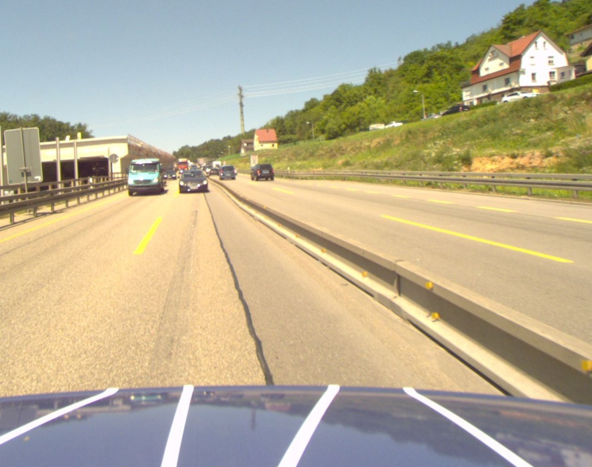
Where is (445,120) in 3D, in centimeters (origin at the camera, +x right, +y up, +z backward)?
(1926, 1565, -6388)

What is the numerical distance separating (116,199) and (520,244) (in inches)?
781

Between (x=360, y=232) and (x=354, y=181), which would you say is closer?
(x=360, y=232)

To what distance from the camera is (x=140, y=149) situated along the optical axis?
62675 millimetres

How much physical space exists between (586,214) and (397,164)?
22477mm

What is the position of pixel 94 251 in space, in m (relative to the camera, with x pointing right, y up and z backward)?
(-4.25, -0.43, -8.43)

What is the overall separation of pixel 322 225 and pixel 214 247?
395 cm

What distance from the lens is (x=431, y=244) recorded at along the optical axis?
950cm

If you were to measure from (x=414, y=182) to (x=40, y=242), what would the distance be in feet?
87.9

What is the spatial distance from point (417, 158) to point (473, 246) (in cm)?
2738

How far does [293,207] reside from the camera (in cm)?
1705

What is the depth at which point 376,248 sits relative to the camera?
9.08 metres

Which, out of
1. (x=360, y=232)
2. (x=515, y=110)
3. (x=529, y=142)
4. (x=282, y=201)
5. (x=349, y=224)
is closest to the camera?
(x=360, y=232)

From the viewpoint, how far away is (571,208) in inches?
644

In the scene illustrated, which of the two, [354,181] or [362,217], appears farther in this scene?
[354,181]

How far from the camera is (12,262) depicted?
23.6 ft

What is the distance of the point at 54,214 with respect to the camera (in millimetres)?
15512

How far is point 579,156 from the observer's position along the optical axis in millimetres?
22899

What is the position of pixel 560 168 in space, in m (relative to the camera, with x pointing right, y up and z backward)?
(11.72, 3.25, -23.44)

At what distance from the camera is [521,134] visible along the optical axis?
40.9 metres

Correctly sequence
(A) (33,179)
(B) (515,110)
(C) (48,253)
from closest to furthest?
(C) (48,253)
(A) (33,179)
(B) (515,110)

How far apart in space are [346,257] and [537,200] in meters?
14.5
